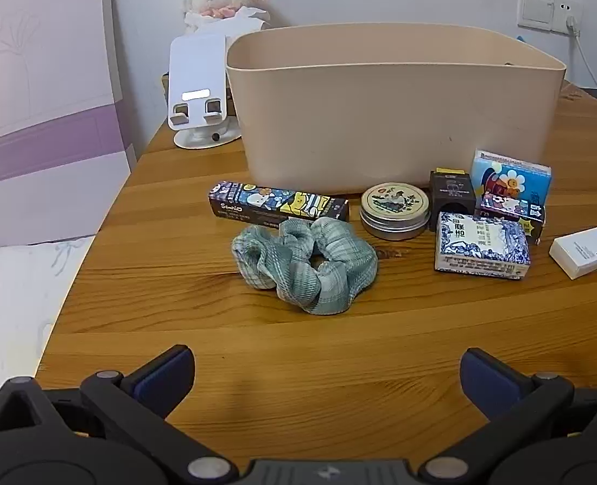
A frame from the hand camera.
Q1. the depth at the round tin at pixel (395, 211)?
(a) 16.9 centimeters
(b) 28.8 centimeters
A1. b

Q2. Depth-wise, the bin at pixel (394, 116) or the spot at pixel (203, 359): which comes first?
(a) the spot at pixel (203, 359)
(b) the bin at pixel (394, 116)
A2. a

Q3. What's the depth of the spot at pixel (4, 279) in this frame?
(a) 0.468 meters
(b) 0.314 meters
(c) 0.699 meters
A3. c

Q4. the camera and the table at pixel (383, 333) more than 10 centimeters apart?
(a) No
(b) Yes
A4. b

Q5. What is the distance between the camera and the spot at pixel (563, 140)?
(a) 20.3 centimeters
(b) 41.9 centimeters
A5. b

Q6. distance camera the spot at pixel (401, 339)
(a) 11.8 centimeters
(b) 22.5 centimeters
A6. b

